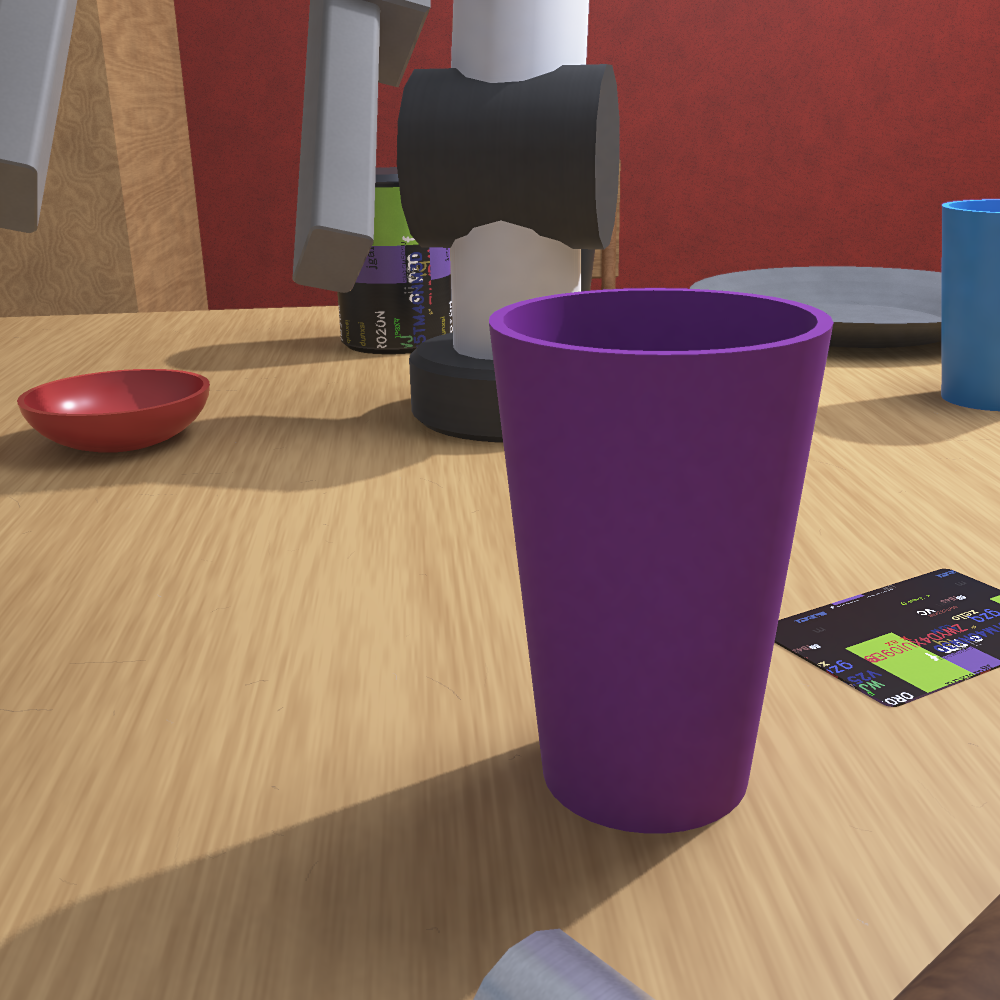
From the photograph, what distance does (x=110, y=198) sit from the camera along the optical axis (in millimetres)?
1518

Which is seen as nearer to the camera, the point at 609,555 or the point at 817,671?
the point at 609,555

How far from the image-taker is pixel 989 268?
53.1 cm

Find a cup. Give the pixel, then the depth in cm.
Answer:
(654,533), 21.5 cm

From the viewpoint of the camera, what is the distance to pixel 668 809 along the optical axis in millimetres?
245

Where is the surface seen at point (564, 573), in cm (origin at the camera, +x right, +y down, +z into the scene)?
(1.3, 1.5, 22.8)

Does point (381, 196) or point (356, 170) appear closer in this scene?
point (356, 170)

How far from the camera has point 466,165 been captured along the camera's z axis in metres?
0.493

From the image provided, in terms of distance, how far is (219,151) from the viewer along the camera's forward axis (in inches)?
102.21

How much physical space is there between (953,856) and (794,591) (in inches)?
5.28

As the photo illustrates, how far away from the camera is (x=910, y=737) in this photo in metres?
0.282

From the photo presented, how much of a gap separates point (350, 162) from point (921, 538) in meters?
0.264

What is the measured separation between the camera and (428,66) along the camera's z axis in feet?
8.411

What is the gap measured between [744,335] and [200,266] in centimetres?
192.4

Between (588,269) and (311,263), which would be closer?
(311,263)

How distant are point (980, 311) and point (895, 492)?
0.147 meters

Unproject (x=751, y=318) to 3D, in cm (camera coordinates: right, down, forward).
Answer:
(5.7, -4.1, 25.3)

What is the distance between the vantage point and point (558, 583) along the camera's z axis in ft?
0.756
